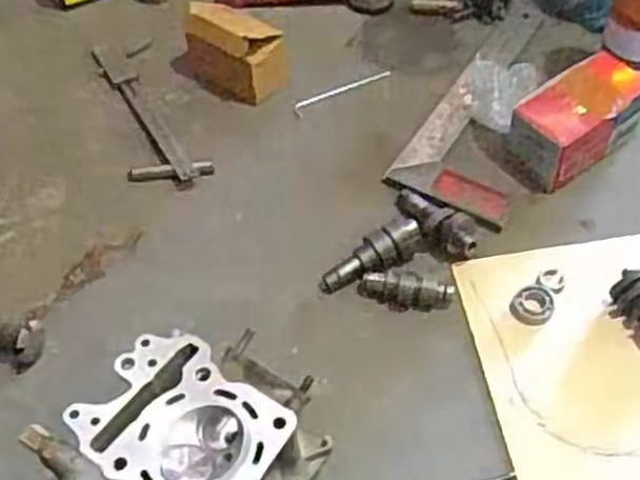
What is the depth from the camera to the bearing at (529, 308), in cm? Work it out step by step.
Edges: (509, 306), (554, 306)
Physical size across the view ~ 3.8 cm
Apparent size = 554 - 509 = 45 px
Focal length ~ 790 px
Depth = focal length * physical size / apparent size = 790 * 3.8 / 45 = 66.7 cm
